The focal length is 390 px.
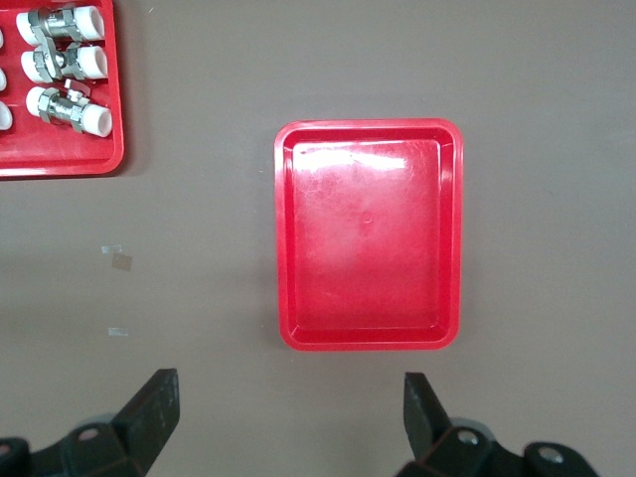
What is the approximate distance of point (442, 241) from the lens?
1.874ft

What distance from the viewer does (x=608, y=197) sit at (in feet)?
1.852

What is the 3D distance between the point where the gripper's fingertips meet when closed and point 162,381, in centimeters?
5.4

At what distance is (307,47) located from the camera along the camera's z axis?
0.549 metres

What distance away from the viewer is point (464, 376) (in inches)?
23.55

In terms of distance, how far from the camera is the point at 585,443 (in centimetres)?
60.7

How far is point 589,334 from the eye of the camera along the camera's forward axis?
1.928ft

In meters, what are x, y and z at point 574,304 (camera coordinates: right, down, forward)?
(0.389, 0.099, 0.583)

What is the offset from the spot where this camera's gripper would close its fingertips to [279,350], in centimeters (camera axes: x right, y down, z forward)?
(-5.3, 11.2, 43.5)

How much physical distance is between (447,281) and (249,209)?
0.312m

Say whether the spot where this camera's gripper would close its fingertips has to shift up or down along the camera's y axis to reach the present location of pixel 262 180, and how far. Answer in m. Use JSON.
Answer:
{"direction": "up", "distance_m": 0.148}

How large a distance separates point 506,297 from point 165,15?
653mm

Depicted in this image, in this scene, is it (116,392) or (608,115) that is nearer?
(608,115)

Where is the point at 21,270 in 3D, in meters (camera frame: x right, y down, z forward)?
(-0.465, 0.048, 0.592)

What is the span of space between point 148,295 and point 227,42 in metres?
0.396

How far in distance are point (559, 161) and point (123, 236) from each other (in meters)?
0.662

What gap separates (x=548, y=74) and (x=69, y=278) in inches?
30.65

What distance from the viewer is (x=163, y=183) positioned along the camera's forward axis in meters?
0.574

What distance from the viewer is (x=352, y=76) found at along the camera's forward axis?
0.552 metres

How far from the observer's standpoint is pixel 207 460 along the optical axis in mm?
621

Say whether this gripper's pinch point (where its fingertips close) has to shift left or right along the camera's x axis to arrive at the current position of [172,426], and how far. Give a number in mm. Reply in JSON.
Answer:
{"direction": "left", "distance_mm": 46}

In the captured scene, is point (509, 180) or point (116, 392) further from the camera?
point (116, 392)

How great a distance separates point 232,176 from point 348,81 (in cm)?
21.8

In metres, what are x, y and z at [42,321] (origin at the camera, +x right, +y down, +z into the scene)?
(-0.439, 0.128, 0.600)
